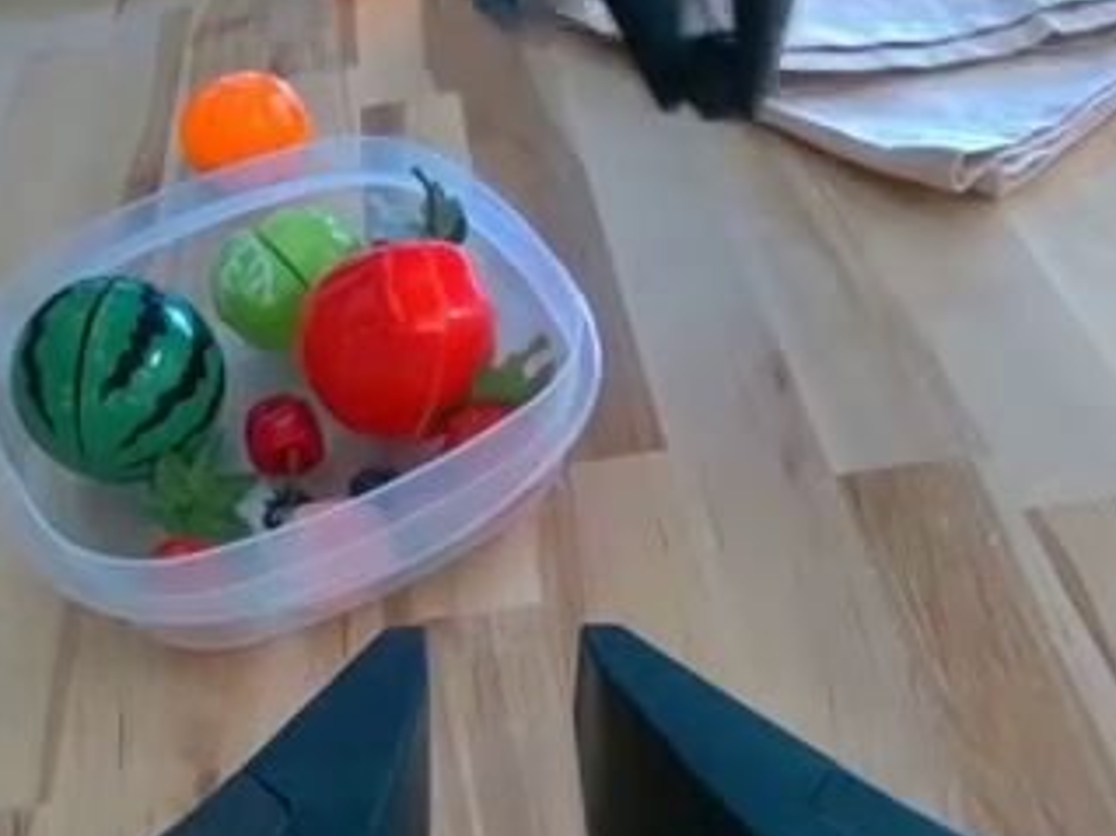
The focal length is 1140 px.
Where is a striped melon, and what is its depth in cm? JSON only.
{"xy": [120, 358], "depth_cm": 30.3}
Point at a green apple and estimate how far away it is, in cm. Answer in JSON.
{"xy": [274, 260], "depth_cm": 33.2}
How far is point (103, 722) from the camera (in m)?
0.29
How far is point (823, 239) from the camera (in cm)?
38.8
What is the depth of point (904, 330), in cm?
35.1
